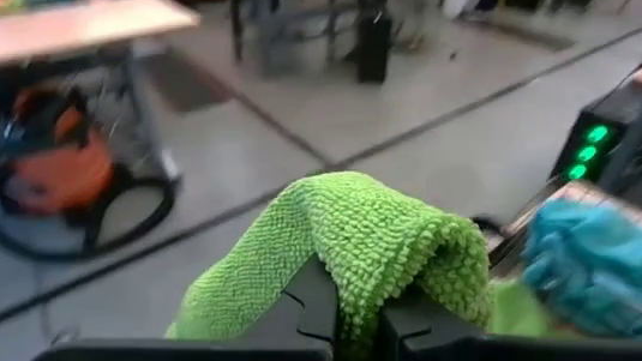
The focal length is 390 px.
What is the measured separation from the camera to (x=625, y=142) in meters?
1.65

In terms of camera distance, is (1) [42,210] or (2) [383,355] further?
(1) [42,210]

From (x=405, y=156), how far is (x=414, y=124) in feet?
1.52

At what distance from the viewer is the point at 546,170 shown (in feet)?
8.15

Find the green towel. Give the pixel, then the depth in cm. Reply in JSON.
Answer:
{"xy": [372, 259], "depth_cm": 7.9}

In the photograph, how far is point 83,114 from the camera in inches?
76.14

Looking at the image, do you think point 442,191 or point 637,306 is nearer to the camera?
point 637,306

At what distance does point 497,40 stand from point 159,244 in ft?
13.83

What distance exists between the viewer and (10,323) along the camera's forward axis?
1.53 meters

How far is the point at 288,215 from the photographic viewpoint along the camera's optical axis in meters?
0.11

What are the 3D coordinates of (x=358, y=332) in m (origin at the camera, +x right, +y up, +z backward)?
(0.007, -0.029, -0.074)

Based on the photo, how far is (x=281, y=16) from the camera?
3440 mm

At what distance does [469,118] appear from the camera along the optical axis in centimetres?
304.9

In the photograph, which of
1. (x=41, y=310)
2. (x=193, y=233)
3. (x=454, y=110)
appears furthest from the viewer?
(x=454, y=110)

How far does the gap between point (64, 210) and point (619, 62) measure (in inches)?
192.63

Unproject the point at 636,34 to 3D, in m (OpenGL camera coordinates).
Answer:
(3.617, 1.675, -4.612)

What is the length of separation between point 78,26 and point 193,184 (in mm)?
1025

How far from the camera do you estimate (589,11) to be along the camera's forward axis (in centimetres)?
522.4
